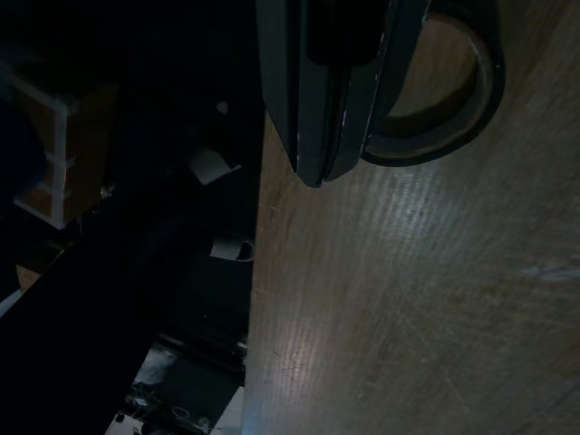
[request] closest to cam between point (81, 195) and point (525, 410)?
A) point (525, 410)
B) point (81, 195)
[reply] A
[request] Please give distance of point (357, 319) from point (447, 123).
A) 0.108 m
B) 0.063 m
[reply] A
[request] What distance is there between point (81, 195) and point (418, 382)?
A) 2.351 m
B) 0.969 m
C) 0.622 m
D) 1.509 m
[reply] B
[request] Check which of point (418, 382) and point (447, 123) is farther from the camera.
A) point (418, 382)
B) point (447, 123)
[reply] A
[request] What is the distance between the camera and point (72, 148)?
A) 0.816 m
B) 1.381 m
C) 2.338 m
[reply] A
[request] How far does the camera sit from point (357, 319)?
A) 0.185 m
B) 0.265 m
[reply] A
